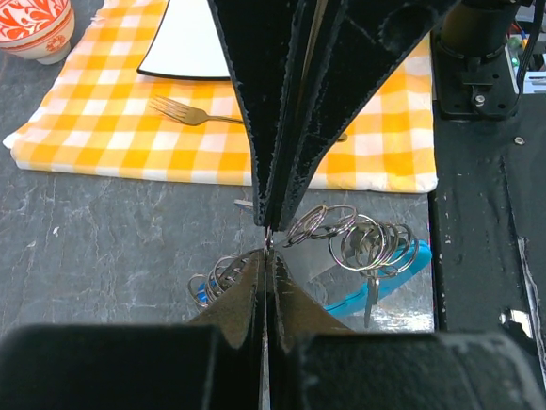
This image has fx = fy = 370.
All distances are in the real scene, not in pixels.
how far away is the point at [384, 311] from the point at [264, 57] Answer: The point at [264, 57] and the point at [384, 311] are 0.256 meters apart.
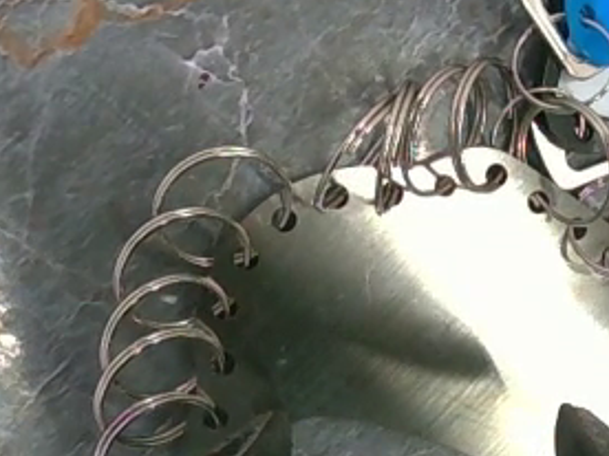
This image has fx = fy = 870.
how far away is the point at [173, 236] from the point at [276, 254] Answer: The point at [276, 254] and the point at [173, 236] are 0.017 meters apart.
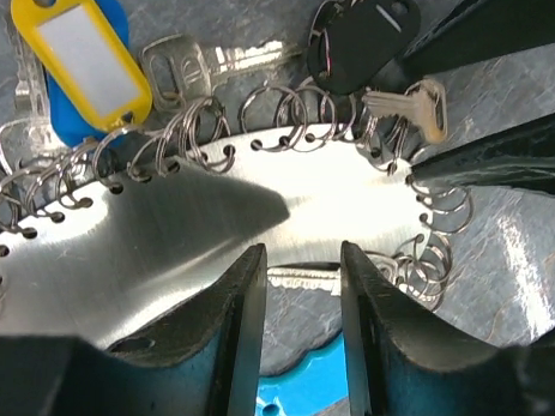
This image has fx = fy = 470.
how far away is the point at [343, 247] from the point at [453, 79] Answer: The point at [453, 79] and the point at [343, 247] are 0.083 meters apart.
